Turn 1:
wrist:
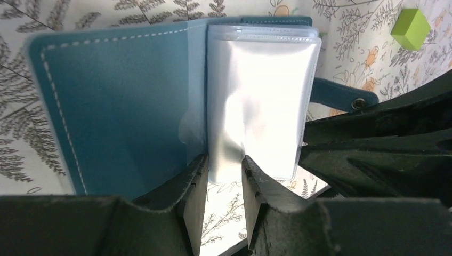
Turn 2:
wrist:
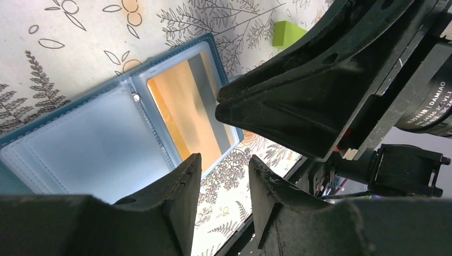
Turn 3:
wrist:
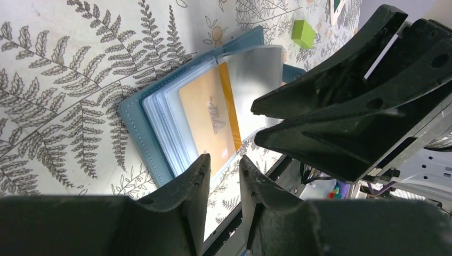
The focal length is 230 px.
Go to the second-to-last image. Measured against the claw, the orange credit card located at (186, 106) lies left.
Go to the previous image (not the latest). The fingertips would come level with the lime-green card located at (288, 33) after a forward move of 14 centimetres.
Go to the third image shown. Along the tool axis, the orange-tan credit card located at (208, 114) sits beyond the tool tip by 4 centimetres.
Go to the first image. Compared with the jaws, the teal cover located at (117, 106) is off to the left.
